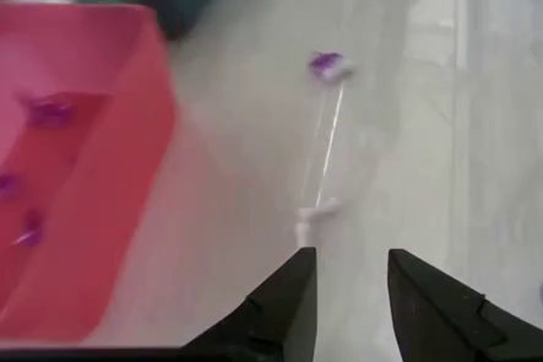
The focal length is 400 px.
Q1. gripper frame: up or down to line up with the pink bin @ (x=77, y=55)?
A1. Up.

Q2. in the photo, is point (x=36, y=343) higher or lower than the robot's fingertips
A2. Lower.

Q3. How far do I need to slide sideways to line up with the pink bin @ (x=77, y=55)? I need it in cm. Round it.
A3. Left 17 centimeters.

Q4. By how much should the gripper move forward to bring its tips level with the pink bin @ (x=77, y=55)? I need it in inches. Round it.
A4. 7 inches.

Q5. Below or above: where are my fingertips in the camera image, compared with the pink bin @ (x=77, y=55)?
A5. Below.

